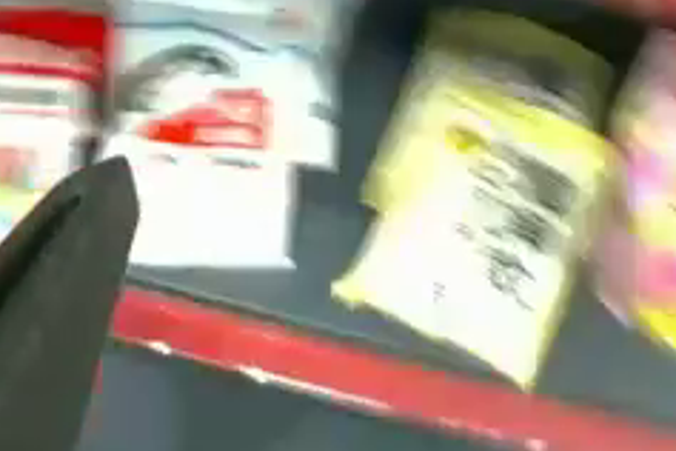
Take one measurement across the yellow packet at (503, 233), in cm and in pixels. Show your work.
True size ≈ 12.6 cm
Opposite edges: (406, 186), (575, 268)
Apparent size = √((575 − 406)² + (268 − 186)²) = 188 px
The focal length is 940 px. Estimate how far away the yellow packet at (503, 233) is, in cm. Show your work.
Depth = focal length × true size ÷ apparent size = 940 × 12.6 ÷ 188 = 63.0 cm
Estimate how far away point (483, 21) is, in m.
0.73
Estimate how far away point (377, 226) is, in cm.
64.8
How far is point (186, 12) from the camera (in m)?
0.65
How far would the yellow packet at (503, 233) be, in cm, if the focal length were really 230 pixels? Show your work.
Depth = focal length × true size ÷ apparent size = 230 × 12.6 ÷ 188 = 15.4 cm
